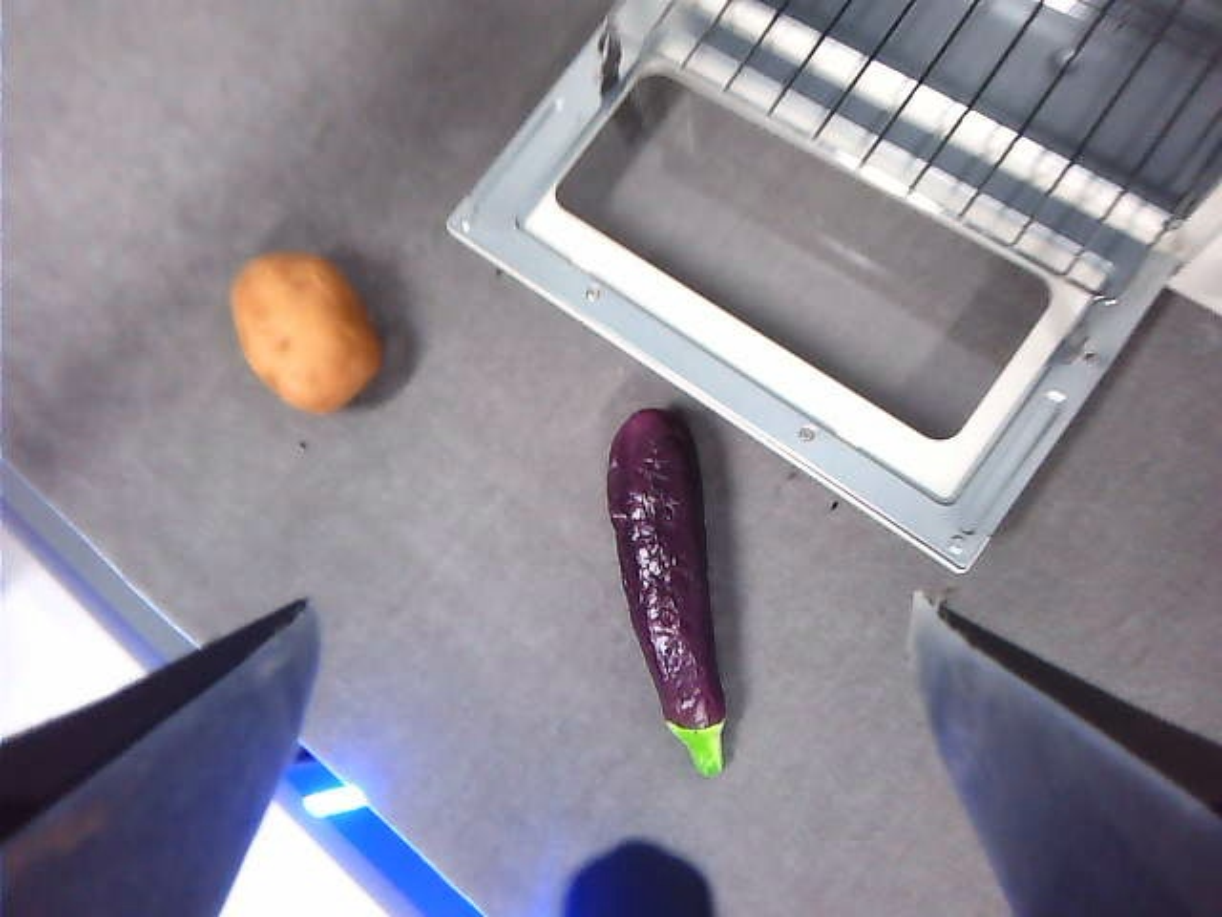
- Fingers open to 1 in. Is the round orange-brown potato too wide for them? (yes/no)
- Yes
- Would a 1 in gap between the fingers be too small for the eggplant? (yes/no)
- Yes
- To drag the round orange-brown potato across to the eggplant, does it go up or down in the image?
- Down
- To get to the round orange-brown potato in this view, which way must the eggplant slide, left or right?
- Left
